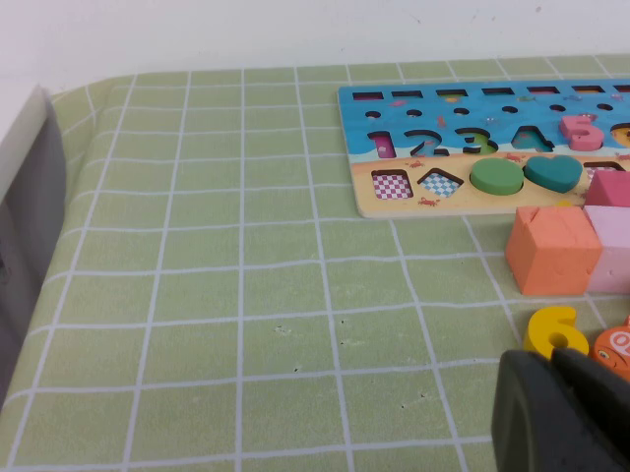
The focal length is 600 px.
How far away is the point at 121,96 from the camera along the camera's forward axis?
513 millimetres

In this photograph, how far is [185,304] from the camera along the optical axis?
323 mm

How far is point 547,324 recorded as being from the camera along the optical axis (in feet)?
0.98

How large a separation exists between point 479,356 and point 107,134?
0.33 m

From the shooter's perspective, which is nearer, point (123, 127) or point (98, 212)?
point (98, 212)

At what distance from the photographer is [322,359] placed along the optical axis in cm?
29.3

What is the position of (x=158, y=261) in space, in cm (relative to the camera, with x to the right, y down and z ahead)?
(-9.2, 1.1, 35.0)

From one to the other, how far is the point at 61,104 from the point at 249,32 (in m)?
0.18

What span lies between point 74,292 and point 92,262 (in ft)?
0.08

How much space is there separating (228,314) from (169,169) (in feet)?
0.50

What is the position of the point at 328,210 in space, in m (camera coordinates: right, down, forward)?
(0.007, -0.020, 0.387)

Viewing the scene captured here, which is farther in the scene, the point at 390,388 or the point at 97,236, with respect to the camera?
the point at 97,236

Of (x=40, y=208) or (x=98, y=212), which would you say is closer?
(x=98, y=212)

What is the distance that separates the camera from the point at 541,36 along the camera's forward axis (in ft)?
1.89

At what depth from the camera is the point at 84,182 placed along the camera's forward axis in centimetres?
41.1

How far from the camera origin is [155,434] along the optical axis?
26.2 centimetres

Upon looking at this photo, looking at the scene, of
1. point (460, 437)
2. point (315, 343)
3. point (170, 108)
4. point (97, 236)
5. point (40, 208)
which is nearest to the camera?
point (460, 437)

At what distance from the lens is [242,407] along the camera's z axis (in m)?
0.27

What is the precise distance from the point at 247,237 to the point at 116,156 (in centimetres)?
13.9

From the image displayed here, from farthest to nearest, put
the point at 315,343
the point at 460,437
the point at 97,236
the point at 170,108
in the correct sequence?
the point at 170,108, the point at 97,236, the point at 315,343, the point at 460,437

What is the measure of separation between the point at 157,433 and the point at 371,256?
0.15 m

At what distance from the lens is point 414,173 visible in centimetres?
41.2

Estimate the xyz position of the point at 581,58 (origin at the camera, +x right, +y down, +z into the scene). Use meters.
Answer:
(0.250, -0.174, 0.572)
